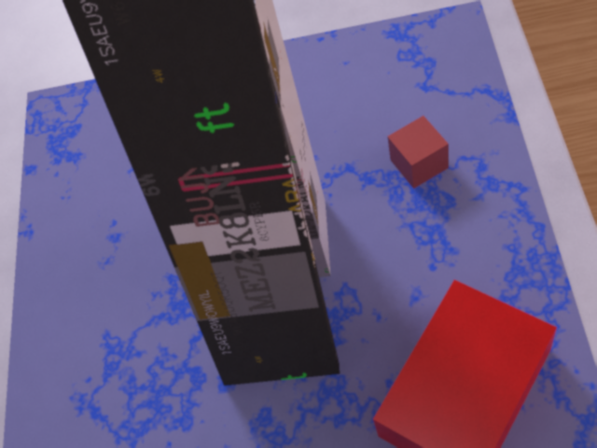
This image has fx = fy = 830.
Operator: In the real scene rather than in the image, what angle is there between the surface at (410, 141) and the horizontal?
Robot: about 0°
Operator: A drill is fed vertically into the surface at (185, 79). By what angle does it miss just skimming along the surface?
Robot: about 14°
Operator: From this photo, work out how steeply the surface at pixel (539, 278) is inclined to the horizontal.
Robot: about 0°
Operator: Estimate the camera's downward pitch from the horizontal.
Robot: about 59°
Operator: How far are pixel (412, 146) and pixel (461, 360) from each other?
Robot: about 128 mm
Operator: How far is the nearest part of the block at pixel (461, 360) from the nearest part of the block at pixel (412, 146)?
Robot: about 74 mm
